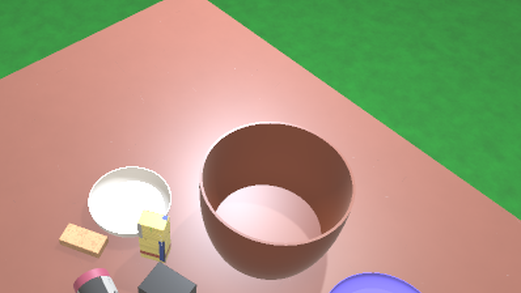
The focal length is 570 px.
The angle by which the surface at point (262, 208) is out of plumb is 90 degrees.
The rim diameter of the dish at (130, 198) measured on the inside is 0.139 m.
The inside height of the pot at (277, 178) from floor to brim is 0.143 m.
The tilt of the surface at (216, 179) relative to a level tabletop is 80 degrees.
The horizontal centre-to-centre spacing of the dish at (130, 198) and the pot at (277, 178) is 0.241 m.
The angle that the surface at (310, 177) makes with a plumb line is 11 degrees.
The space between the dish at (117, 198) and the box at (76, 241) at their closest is 0.007 m.
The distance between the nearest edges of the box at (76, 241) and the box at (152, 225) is 0.062 m.
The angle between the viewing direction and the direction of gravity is 41 degrees.
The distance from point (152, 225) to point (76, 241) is 0.157 m.
